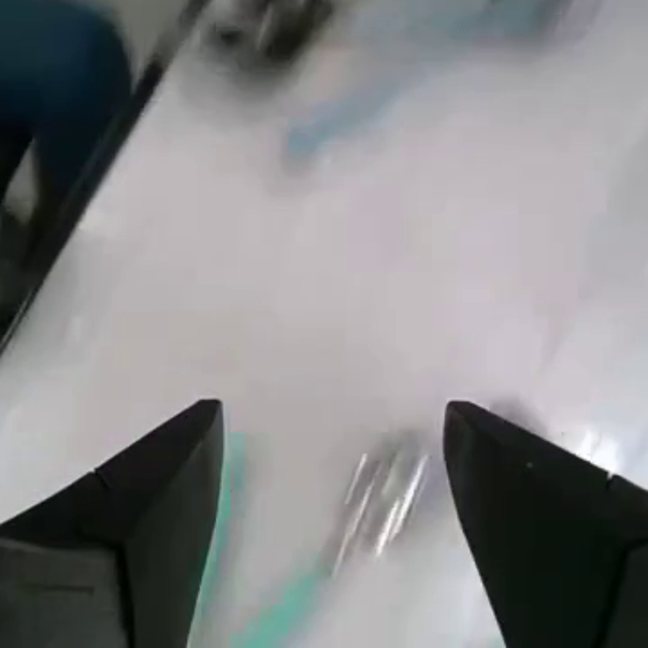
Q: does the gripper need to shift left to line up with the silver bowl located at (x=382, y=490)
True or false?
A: False
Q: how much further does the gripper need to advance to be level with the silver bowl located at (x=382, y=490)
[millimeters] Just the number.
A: 163
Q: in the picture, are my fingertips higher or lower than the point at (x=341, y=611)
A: Higher
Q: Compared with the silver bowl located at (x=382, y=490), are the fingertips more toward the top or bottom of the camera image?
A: Top
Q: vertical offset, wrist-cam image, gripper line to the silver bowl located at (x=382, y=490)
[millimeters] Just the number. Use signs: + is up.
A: -135
